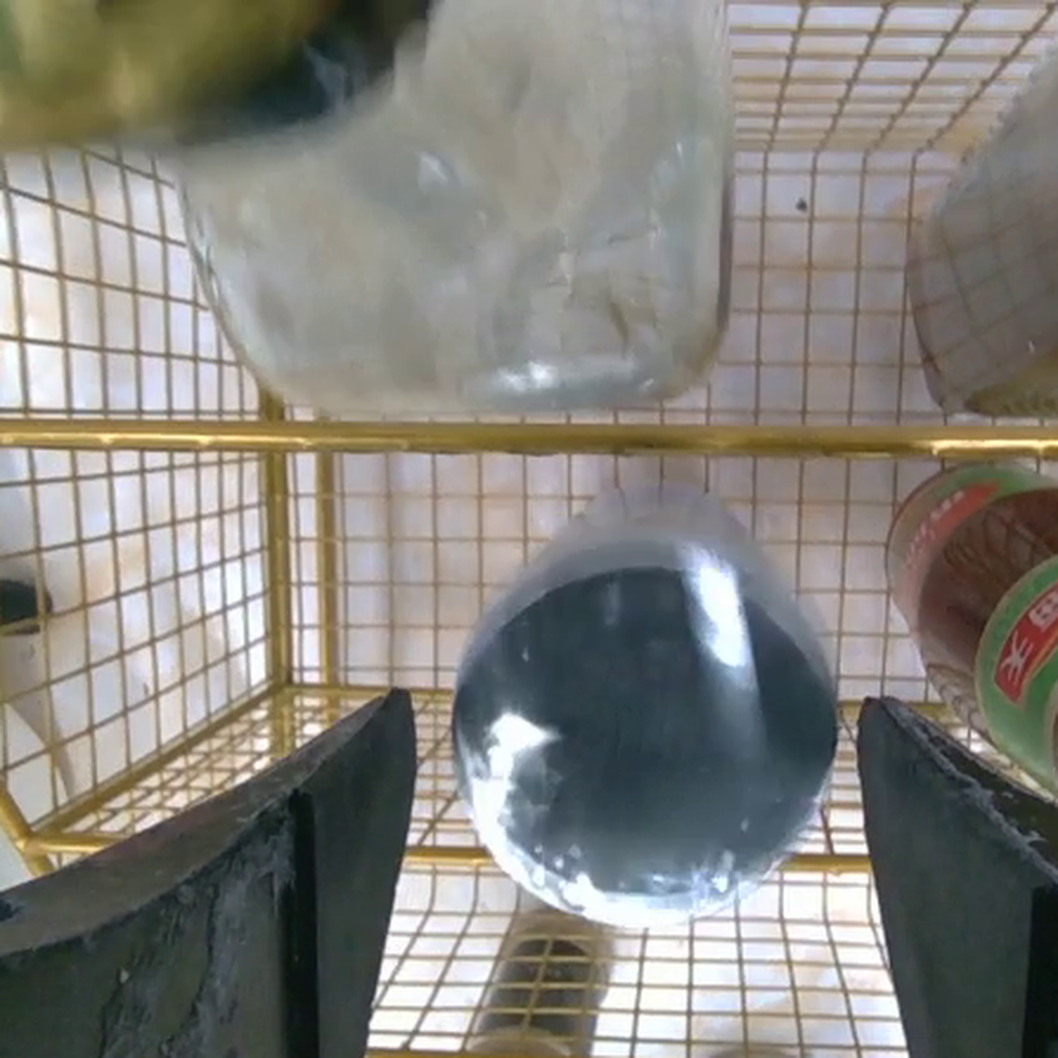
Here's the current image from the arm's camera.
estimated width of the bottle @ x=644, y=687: 0.06 metres.
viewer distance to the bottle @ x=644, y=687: 0.14 metres.
